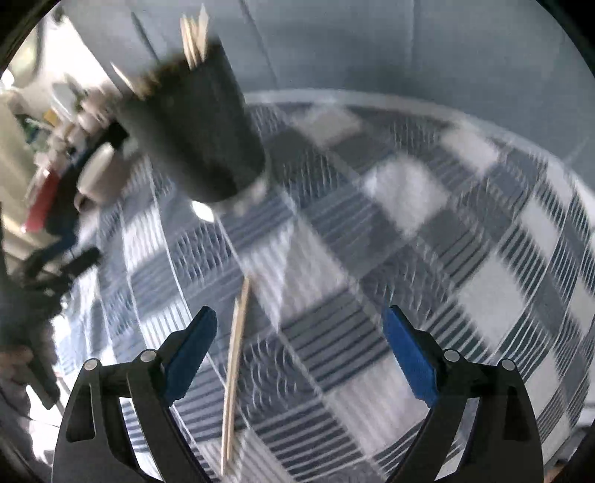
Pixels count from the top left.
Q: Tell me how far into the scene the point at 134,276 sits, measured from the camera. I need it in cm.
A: 24.4 centimeters.
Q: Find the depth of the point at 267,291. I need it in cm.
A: 20.7 centimeters.
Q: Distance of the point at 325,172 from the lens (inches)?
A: 9.7 inches.
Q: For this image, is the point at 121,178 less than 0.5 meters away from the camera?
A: Yes.
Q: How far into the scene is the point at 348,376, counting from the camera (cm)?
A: 16.7 centimeters.
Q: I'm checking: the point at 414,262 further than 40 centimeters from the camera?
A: No.
